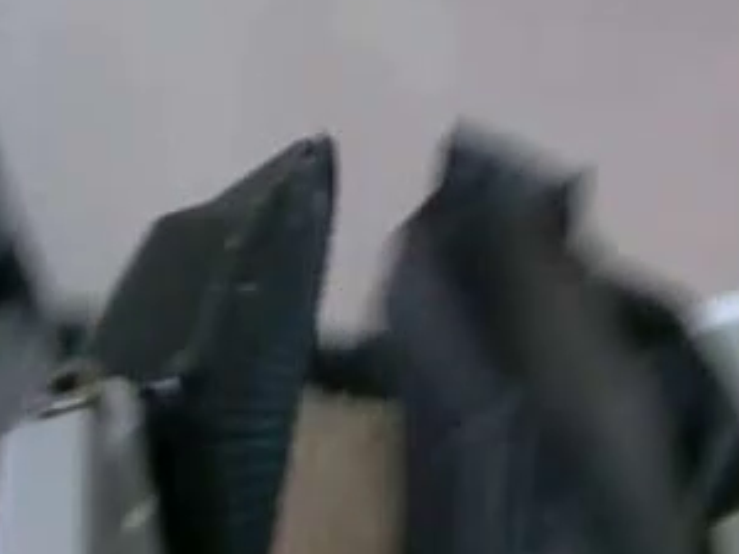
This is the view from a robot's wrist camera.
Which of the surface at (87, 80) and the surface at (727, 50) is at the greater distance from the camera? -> The surface at (87, 80)
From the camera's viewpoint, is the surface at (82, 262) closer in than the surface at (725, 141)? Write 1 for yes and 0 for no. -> 0
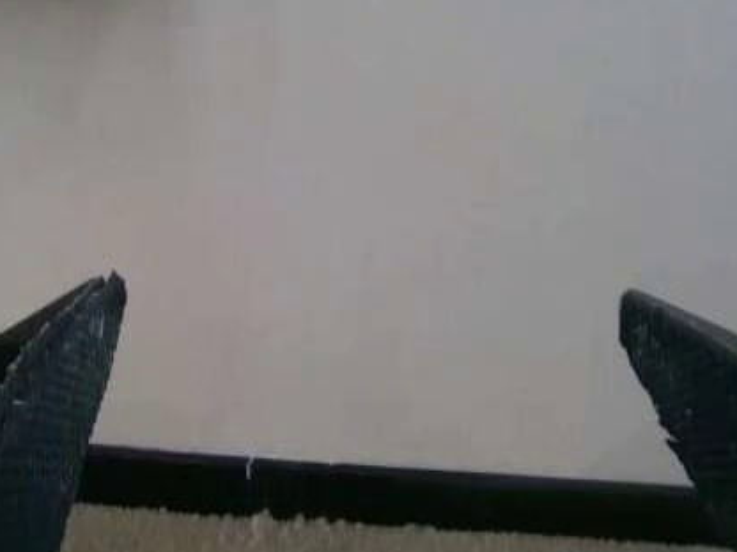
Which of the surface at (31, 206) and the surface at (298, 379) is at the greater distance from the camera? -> The surface at (298, 379)
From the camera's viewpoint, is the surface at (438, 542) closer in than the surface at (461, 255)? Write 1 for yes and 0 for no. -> 0
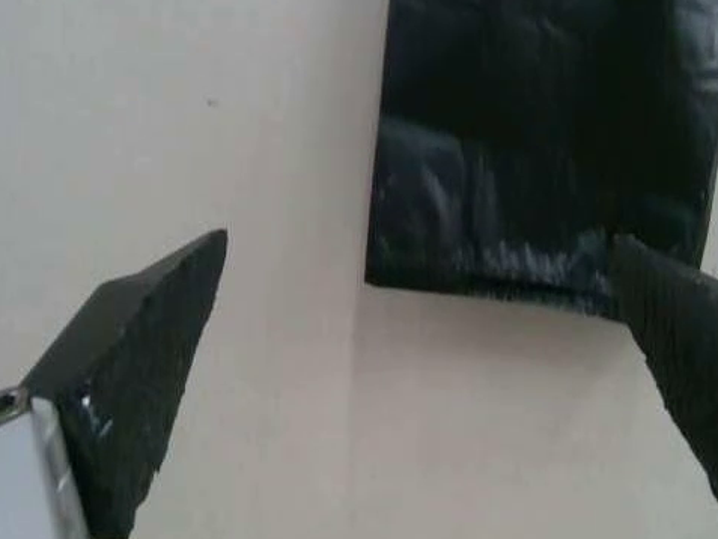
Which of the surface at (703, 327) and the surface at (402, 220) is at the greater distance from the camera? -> The surface at (402, 220)
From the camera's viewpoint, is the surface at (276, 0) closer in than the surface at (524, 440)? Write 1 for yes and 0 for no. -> 1
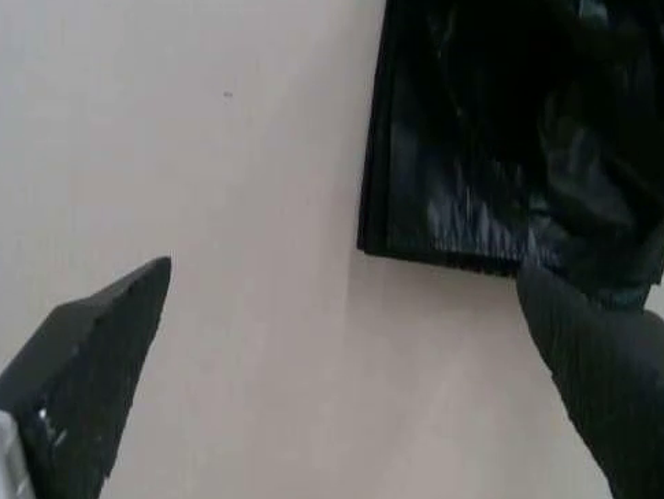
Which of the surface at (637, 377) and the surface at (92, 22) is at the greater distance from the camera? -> The surface at (92, 22)
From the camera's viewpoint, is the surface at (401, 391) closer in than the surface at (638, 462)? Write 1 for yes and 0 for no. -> 0
